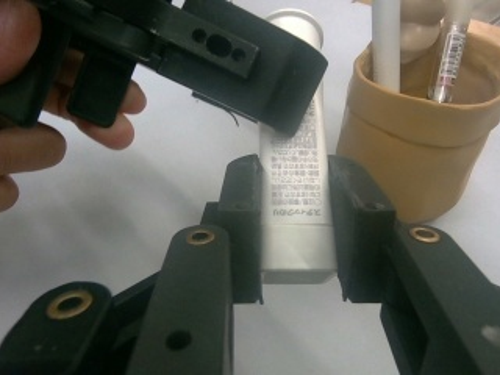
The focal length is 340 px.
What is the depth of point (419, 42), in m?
0.163
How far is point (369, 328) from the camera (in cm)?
14.6
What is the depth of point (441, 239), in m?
0.068
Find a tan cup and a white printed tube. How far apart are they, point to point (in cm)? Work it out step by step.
Tan cup: at (414, 138), depth ≈ 13.9 cm
White printed tube: at (297, 222), depth ≈ 8.1 cm
Offset in the image plane ≈ 6.0 cm
Depth offset = 13.9 - 8.1 = 5.8 cm
Total distance = √(offset in the image plane² + depth offset²) = √(6.0² + 5.8²) = 8.3 cm
